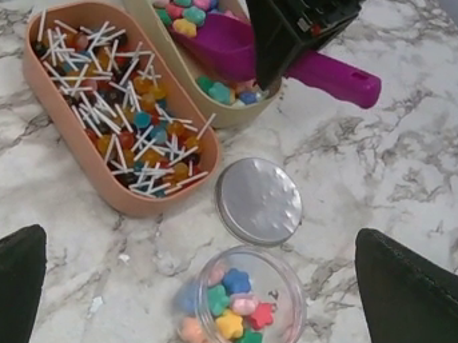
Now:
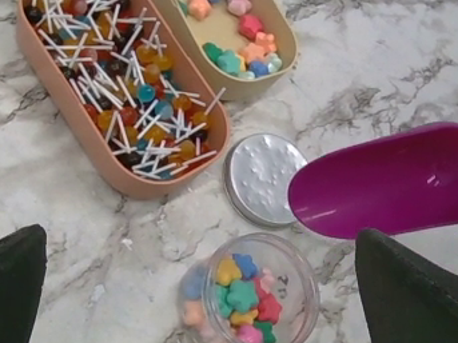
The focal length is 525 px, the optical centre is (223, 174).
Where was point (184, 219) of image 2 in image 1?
[178, 237]
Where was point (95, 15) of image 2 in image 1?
[95, 49]
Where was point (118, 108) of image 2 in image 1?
[116, 133]
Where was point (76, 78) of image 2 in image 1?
[78, 105]
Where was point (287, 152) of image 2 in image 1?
[276, 175]
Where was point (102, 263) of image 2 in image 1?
[100, 277]
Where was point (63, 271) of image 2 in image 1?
[63, 284]
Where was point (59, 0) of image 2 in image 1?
[62, 36]
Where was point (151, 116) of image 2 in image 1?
[147, 141]
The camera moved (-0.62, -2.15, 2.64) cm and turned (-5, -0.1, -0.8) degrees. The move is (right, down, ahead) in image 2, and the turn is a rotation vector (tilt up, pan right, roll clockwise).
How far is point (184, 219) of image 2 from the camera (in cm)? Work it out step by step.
Same point in image 1: (178, 237)
Lens distortion: small
Without the rotation = (178, 237) rotated by (5, 0.1, 0.8) degrees = (179, 190)
Parallax in y = 190 - 219 = -29 px
Pixels from centre = 190 - 174 = 16 px
Depth = (focal length * move down - pixels from centre * move ahead) / parallax = (525 * (-2.15) - 16 * 2.64) / (-29) = (-1128.75 - 42.24) / (-29) = -1170.99 / (-29) = 40.4 cm
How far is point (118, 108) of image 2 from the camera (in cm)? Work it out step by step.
Same point in image 1: (116, 133)
Lens distortion: small
Without the rotation = (116, 133) rotated by (5, 0.1, 0.8) degrees = (117, 85)
Parallax in y = 85 - 108 = -23 px
Pixels from centre = 85 - 174 = -89 px
Depth = (focal length * move down - pixels from centre * move ahead) / parallax = (525 * (-2.15) - (-89) * 2.64) / (-23) = (-1128.75 - (-234.96)) / (-23) = -893.79 / (-23) = 38.9 cm
